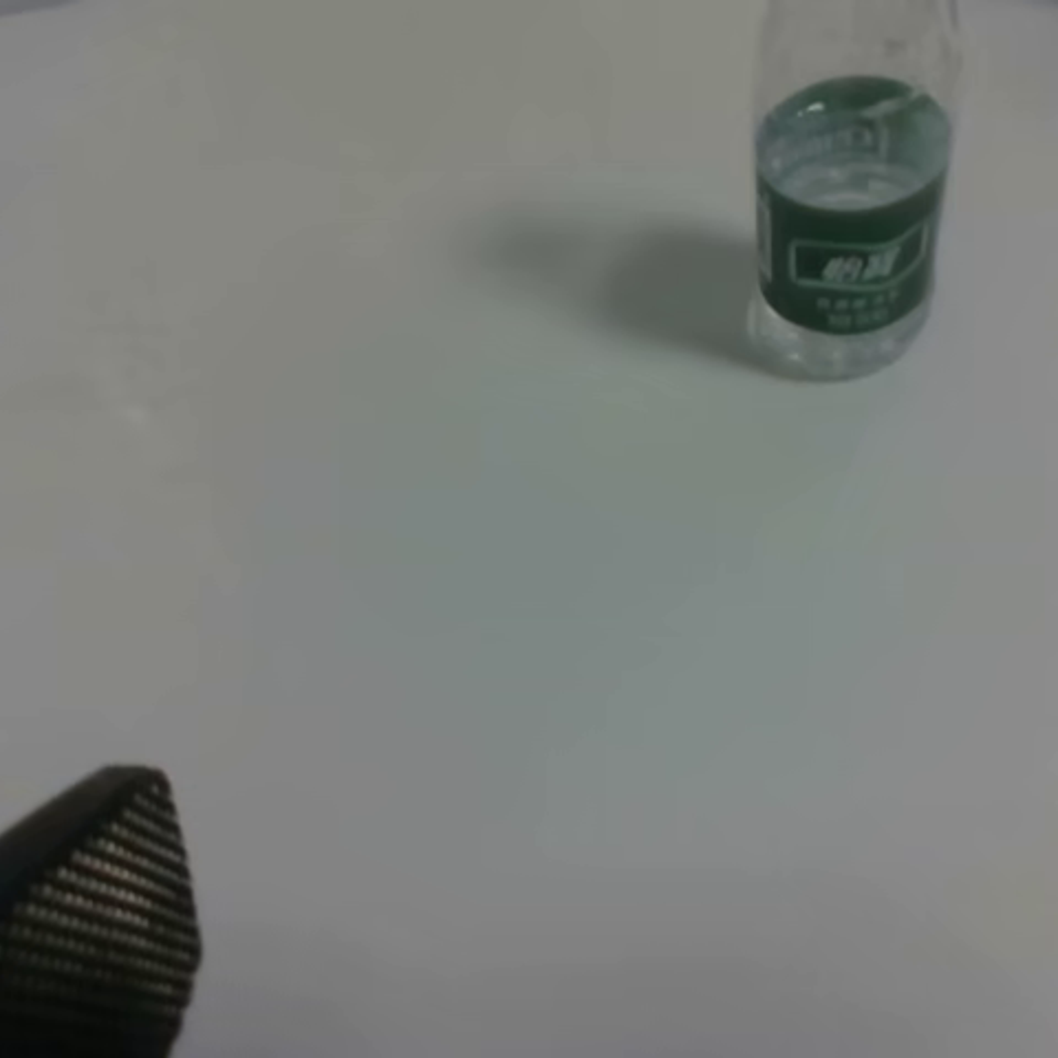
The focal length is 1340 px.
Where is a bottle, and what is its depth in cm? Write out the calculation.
Location: (849, 210)
Opposite edges: (754, 186), (943, 192)
Span in the image = √((943 − 754)² + (192 − 186)²) = 189 px
Actual span ≈ 5.6 cm
Depth = focal length × actual span / span in the image = 1340 × 5.6 / 189 = 39.7 cm
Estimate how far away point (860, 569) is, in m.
0.404
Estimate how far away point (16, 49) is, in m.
0.648
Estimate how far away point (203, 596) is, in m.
0.433
